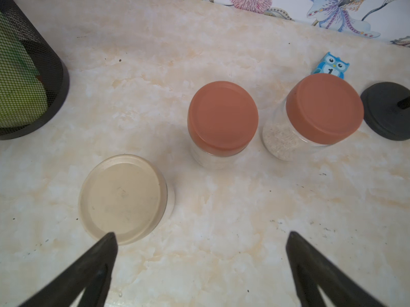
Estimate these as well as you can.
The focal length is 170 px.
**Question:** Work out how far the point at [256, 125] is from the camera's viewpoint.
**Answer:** 19.8 centimeters

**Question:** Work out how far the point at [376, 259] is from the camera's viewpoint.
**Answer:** 27.5 centimeters

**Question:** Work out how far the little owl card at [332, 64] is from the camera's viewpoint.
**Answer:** 34.8 centimeters

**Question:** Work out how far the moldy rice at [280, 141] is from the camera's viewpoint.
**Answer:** 25.4 centimeters

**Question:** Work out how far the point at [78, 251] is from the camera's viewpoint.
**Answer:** 25.4 centimeters

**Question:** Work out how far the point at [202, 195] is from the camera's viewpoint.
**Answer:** 28.3 centimeters

